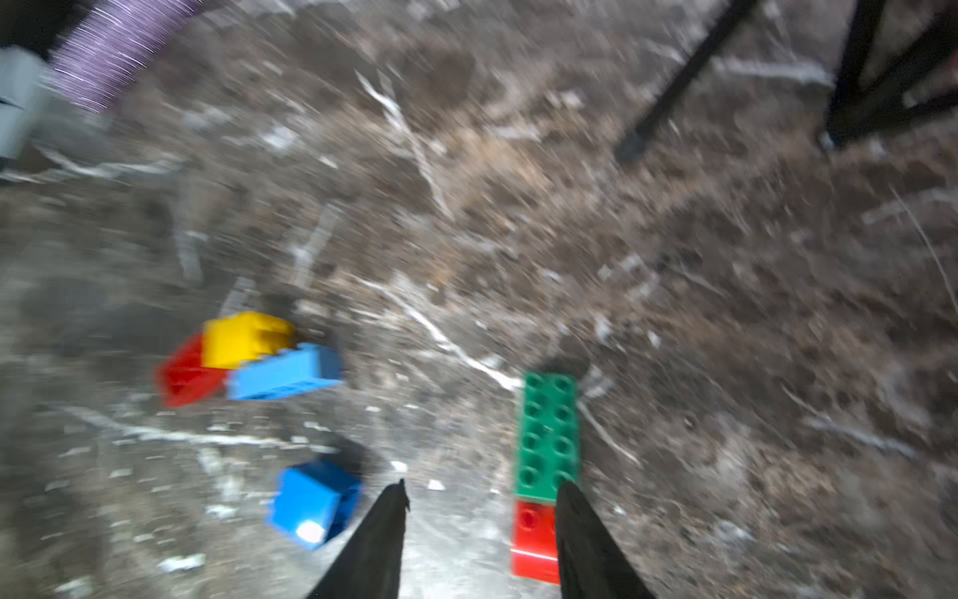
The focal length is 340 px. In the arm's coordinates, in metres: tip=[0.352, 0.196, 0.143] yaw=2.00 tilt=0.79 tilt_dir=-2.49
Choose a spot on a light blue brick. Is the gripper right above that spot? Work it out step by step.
Light blue brick: pixel (304, 369)
Where the gripper would land: (513, 462)
Gap right in the picture ≈ -0.137 m
Gap up in the picture ≈ 0.049 m
Picture right, in the arm's axes = (cos(yaw), sin(yaw)) = (cos(2.00), sin(2.00)) = (-0.416, 0.909)
Picture up, in the arm's axes = (-sin(yaw), cos(yaw)) = (-0.909, -0.416)
Move = gap right × picture right + gap up × picture up = -0.137 × (-0.416, 0.909) + 0.049 × (-0.909, -0.416) = (0.012, -0.145) m
New position = tip + move = (0.352, 0.196) + (0.012, -0.145) = (0.364, 0.051) m
Distance to move = √(0.012² + (-0.145)²) = 0.145 m
Lined up (within 0.02 m)? 0.145 ≥ 0.02, so no
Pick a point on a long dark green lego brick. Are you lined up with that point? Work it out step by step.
Long dark green lego brick: pixel (547, 460)
Where the gripper would land: (513, 462)
Gap right in the picture ≈ 0.017 m
Gap up in the picture ≈ 0.001 m
Picture right, in the arm's axes = (cos(yaw), sin(yaw)) = (cos(2.00), sin(2.00)) = (-0.416, 0.909)
Picture up, in the arm's axes = (-sin(yaw), cos(yaw)) = (-0.909, -0.416)
Move = gap right × picture right + gap up × picture up = 0.017 × (-0.416, 0.909) + 0.001 × (-0.909, -0.416) = (-0.008, 0.015) m
New position = tip + move = (0.352, 0.196) + (-0.008, 0.015) = (0.344, 0.211) m
Distance to move = √((-0.008)² + 0.015²) = 0.017 m
Lined up (within 0.02 m)? 0.017 < 0.02, so yes
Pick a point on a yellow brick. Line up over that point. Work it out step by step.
Yellow brick: pixel (241, 338)
Where the gripper would land: (513, 462)
Gap right in the picture ≈ -0.191 m
Gap up in the picture ≈ 0.071 m
Picture right, in the arm's axes = (cos(yaw), sin(yaw)) = (cos(2.00), sin(2.00)) = (-0.416, 0.909)
Picture up, in the arm's axes = (-sin(yaw), cos(yaw)) = (-0.909, -0.416)
Move = gap right × picture right + gap up × picture up = -0.191 × (-0.416, 0.909) + 0.071 × (-0.909, -0.416) = (0.015, -0.203) m
New position = tip + move = (0.352, 0.196) + (0.015, -0.203) = (0.367, -0.007) m
Distance to move = √(0.015² + (-0.203)²) = 0.204 m
Lined up to begin with (within 0.02 m)? 0.204 ≥ 0.02, so no
